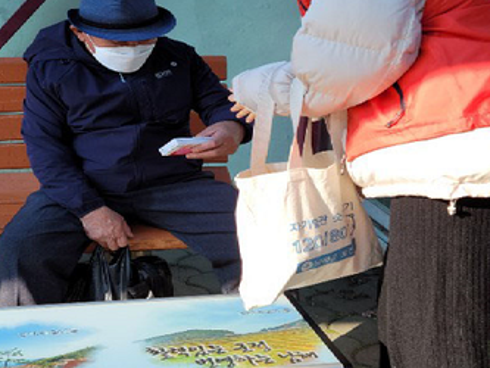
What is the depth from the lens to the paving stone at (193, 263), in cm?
379.9
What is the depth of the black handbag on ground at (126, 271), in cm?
256.2
